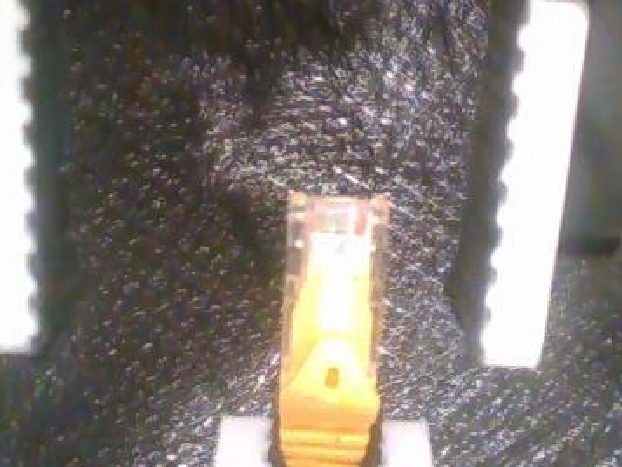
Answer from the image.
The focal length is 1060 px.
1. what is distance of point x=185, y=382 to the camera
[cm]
43.2 cm
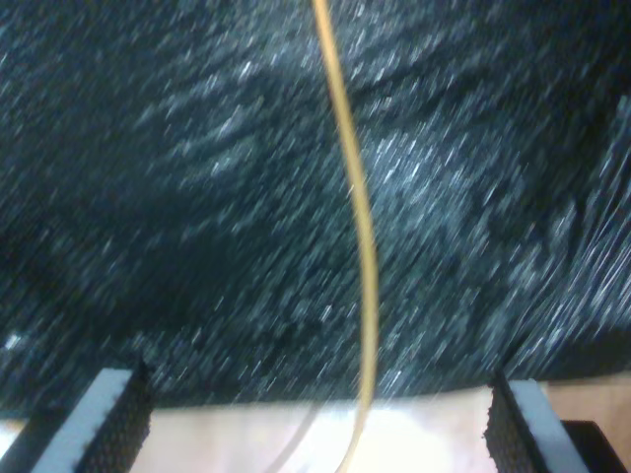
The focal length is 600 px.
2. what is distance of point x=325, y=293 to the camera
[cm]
31.1 cm
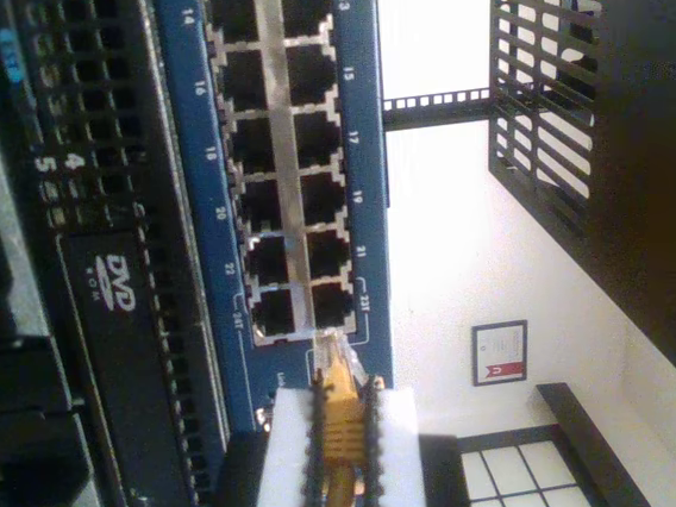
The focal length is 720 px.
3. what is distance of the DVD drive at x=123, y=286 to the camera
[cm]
15.2 cm
